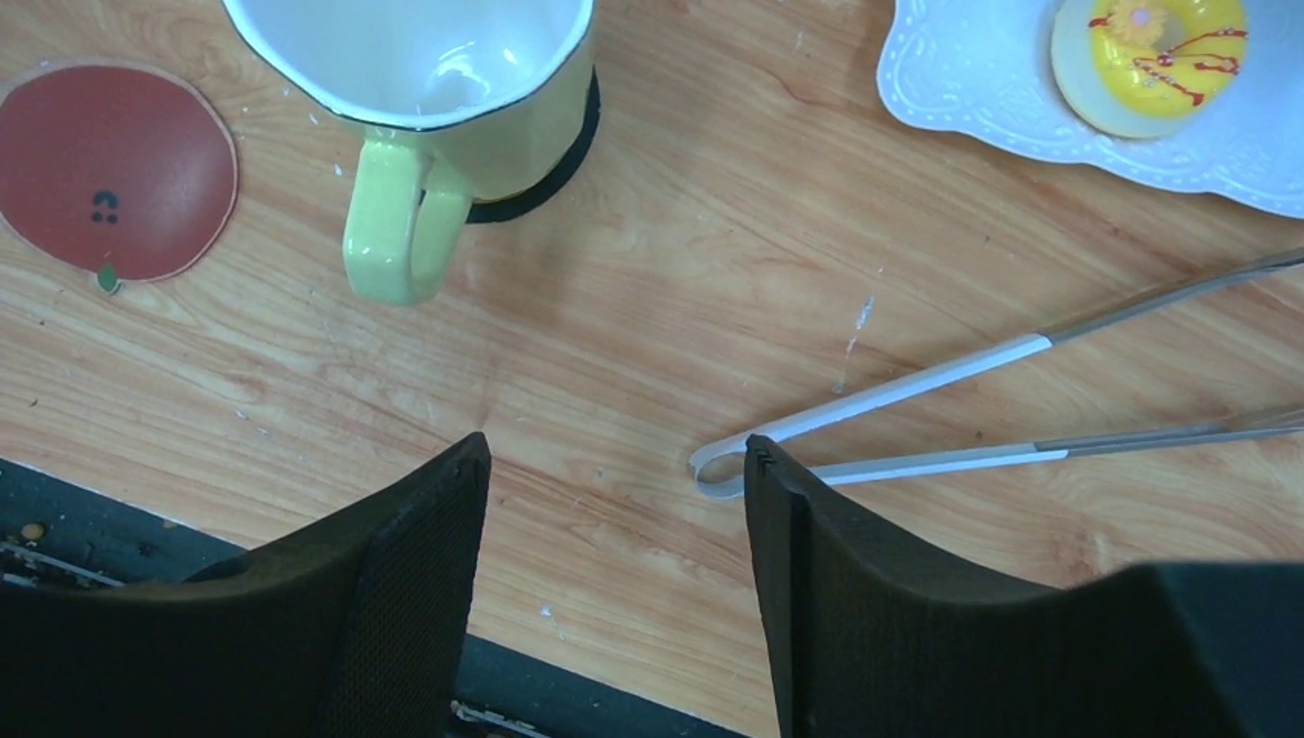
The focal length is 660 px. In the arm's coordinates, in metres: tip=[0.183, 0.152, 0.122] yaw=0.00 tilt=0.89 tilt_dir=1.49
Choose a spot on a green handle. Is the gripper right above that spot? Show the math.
Green handle: pixel (400, 226)
Spot straight below the gripper: (604, 419)
Error right in the image: about -0.050 m
Error up in the image: about 0.051 m
Image right, in the arm's axes = (cos(yaw), sin(yaw)) = (cos(0.00), sin(0.00)) = (1.000, 0.000)
Image up, in the arm's axes = (-sin(yaw), cos(yaw)) = (0.000, 1.000)
Move = error right * image right + error up * image up = -0.050 * (1.000, 0.000) + 0.051 * (0.000, 1.000) = (-0.050, 0.051) m
New position = tip + move = (0.183, 0.152) + (-0.050, 0.051) = (0.133, 0.203) m
Distance to move = sqrt((-0.050)^2 + 0.051^2) = 0.071 m
Lined up (within 0.02 m)? 0.071 >= 0.02, so no
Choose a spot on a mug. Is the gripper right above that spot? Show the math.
Mug: pixel (454, 77)
Spot straight below the gripper: (604, 419)
Error right in the image: about -0.055 m
Error up in the image: about 0.126 m
Image right, in the arm's axes = (cos(yaw), sin(yaw)) = (cos(0.00), sin(0.00)) = (1.000, 0.000)
Image up, in the arm's axes = (-sin(yaw), cos(yaw)) = (0.000, 1.000)
Move = error right * image right + error up * image up = -0.055 * (1.000, 0.000) + 0.126 * (0.000, 1.000) = (-0.055, 0.126) m
New position = tip + move = (0.183, 0.152) + (-0.055, 0.126) = (0.128, 0.278) m
Distance to move = sqrt((-0.055)^2 + 0.126^2) = 0.137 m
Lined up (within 0.02 m)? 0.137 >= 0.02, so no
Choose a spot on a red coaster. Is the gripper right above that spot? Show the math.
Red coaster: pixel (116, 139)
Spot straight below the gripper: (604, 419)
Error right in the image: about -0.180 m
Error up in the image: about 0.104 m
Image right, in the arm's axes = (cos(yaw), sin(yaw)) = (cos(0.00), sin(0.00)) = (1.000, 0.000)
Image up, in the arm's axes = (-sin(yaw), cos(yaw)) = (0.000, 1.000)
Move = error right * image right + error up * image up = -0.180 * (1.000, 0.000) + 0.104 * (0.000, 1.000) = (-0.180, 0.104) m
New position = tip + move = (0.183, 0.152) + (-0.180, 0.104) = (0.003, 0.256) m
Distance to move = sqrt((-0.180)^2 + 0.104^2) = 0.208 m
Lined up (within 0.02 m)? 0.208 >= 0.02, so no
